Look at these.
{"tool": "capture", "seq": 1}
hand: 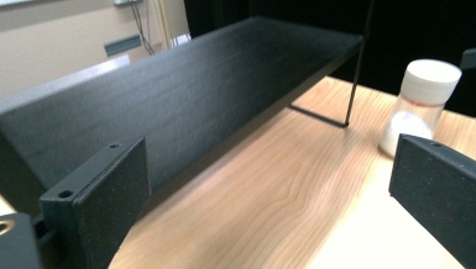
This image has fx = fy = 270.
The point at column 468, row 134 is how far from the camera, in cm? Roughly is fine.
Around 47 cm.
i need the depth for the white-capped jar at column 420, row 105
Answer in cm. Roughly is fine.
Around 37 cm.
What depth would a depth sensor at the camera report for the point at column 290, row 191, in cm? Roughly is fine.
Around 39 cm.
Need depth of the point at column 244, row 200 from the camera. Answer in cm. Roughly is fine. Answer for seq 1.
Around 38 cm.
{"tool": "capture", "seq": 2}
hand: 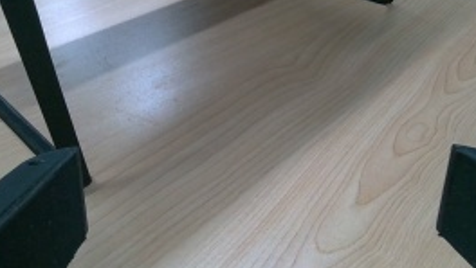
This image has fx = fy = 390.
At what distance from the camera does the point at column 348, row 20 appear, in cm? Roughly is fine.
Around 49 cm.
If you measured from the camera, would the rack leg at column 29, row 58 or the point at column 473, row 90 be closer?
The rack leg at column 29, row 58.
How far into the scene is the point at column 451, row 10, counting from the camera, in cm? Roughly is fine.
Around 52 cm.
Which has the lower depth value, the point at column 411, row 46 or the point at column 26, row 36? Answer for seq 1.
The point at column 411, row 46.
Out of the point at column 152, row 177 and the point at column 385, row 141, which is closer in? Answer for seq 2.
The point at column 152, row 177.
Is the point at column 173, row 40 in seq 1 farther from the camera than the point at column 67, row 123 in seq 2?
Yep.
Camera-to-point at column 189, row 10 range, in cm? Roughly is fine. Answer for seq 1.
Around 145 cm.
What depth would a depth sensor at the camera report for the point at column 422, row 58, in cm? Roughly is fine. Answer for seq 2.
Around 42 cm.
